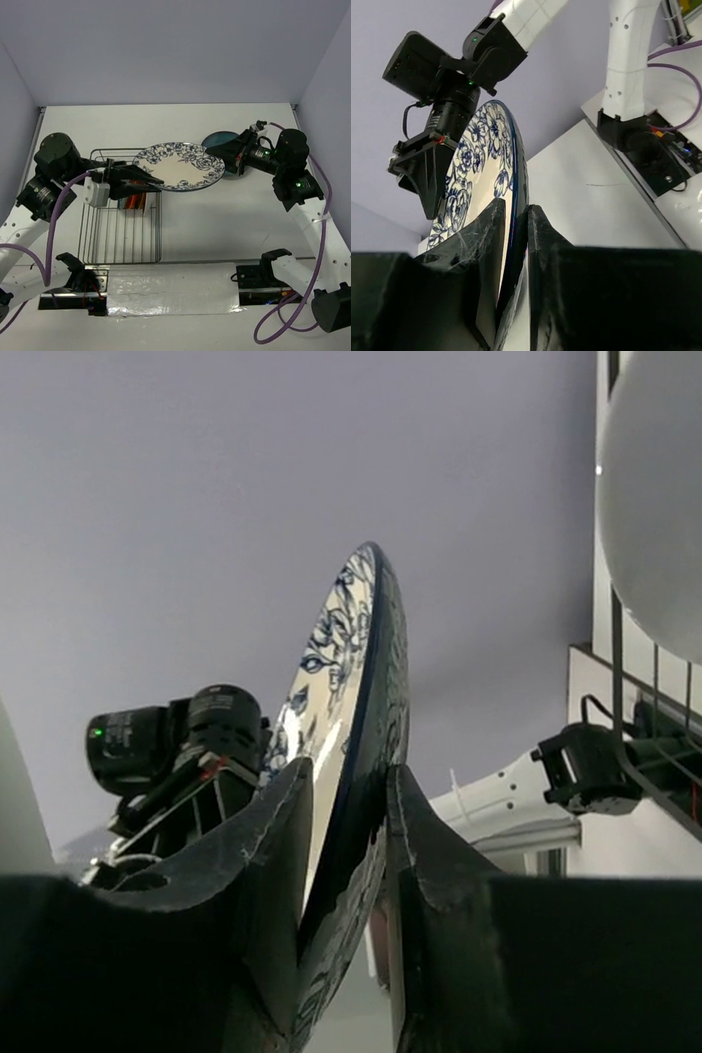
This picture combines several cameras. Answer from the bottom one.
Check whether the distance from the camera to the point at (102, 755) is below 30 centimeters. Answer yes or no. No
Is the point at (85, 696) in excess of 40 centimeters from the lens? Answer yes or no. Yes
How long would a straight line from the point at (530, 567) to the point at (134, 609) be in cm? 55 centimeters
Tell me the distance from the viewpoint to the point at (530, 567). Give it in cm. 82 centimeters
